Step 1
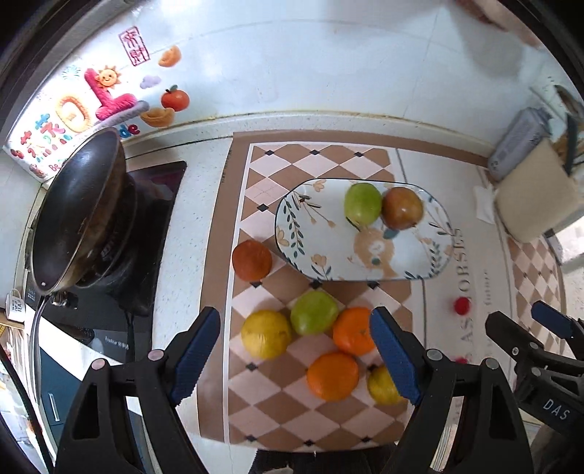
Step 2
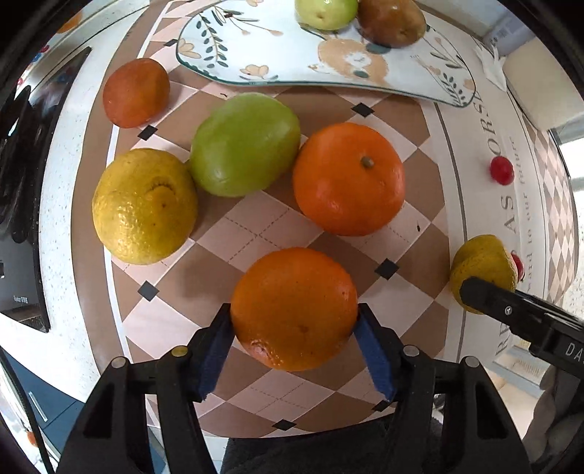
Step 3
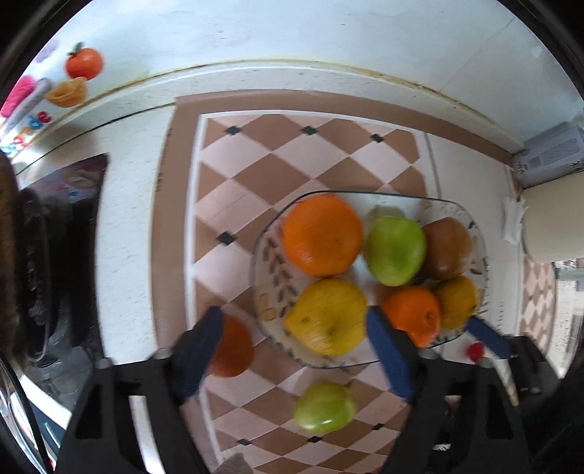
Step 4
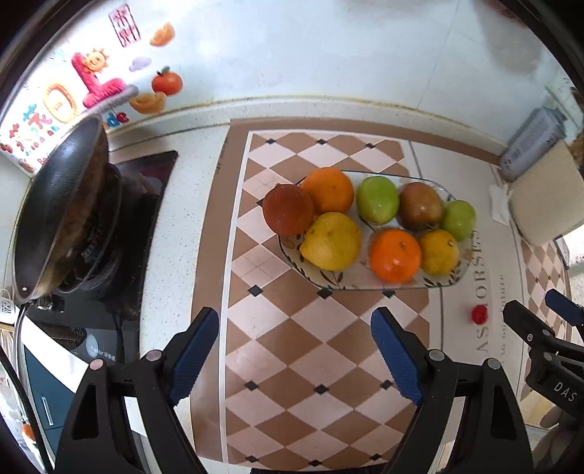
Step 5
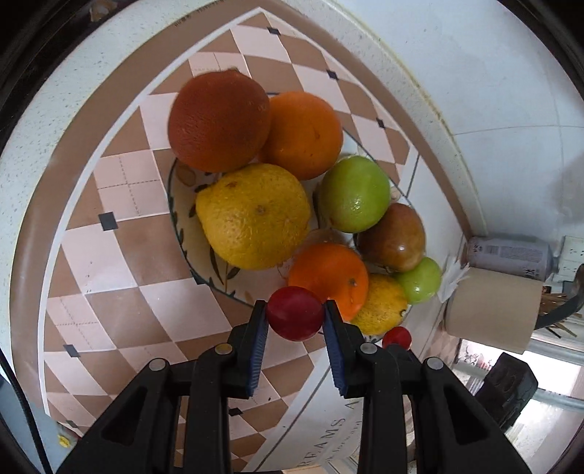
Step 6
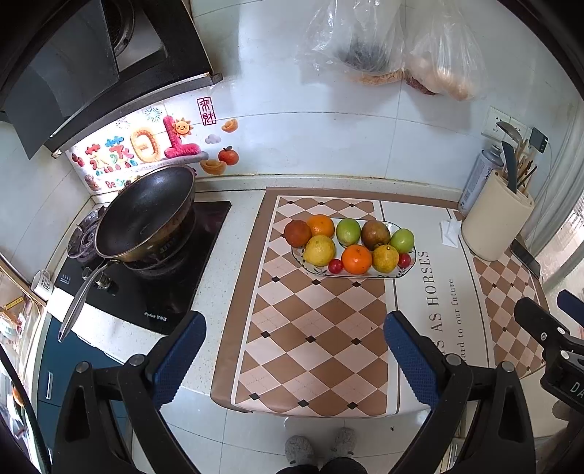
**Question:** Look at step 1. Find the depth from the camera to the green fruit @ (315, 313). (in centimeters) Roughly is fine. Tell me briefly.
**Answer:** Estimated at 25 centimeters.

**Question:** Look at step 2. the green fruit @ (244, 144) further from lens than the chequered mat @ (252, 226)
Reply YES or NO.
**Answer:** NO.

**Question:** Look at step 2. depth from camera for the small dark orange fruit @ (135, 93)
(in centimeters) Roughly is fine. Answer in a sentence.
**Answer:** The camera is 9 centimeters from the small dark orange fruit @ (135, 93).

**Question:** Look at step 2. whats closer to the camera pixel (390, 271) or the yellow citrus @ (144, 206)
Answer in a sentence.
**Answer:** The yellow citrus @ (144, 206) is closer to the camera.

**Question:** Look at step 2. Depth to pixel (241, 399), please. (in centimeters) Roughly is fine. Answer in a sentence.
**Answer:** The depth is 14 centimeters.

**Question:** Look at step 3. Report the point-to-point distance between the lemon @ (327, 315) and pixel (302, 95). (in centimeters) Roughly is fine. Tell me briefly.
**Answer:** 24 centimeters

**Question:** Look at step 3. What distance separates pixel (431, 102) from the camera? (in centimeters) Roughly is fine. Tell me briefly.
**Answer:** 21 centimeters, roughly.

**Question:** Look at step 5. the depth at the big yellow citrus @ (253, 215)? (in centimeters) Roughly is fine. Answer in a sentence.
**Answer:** The camera is 10 centimeters from the big yellow citrus @ (253, 215).

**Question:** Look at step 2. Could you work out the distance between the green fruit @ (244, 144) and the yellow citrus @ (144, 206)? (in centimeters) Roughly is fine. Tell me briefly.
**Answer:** About 5 centimeters apart.

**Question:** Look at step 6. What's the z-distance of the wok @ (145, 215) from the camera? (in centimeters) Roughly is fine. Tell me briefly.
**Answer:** Depth: 53 centimeters.

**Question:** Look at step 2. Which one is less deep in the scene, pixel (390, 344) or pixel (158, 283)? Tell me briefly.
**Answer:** Pixel (390, 344), it seems.

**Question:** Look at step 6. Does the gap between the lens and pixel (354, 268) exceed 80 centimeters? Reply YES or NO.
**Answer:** NO.

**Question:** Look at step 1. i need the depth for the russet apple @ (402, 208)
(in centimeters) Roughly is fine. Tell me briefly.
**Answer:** 27 centimeters or so.

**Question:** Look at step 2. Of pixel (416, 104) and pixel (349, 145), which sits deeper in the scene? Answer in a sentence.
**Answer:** I think pixel (416, 104).

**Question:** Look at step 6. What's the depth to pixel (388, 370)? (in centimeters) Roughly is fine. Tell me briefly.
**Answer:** Maybe 33 centimeters.

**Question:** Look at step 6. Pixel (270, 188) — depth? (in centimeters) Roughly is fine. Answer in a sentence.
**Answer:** I'd say 65 centimeters.

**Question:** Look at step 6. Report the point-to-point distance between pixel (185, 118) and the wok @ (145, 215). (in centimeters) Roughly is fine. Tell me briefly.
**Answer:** Around 29 centimeters, point to point.

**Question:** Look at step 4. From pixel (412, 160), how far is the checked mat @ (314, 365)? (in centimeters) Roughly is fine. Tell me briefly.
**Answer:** Roughly 35 centimeters in a straight line.

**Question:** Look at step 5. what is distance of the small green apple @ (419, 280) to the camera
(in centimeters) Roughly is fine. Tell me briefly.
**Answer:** Looks like 19 centimeters.

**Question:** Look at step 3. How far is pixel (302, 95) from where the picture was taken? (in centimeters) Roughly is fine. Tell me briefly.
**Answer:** 22 centimeters or so.

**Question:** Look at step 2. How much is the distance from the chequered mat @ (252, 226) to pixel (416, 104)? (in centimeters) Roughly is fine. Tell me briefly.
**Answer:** Close to 17 centimeters.

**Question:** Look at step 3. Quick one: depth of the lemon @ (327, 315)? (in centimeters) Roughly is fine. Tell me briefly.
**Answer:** Roughly 14 centimeters.

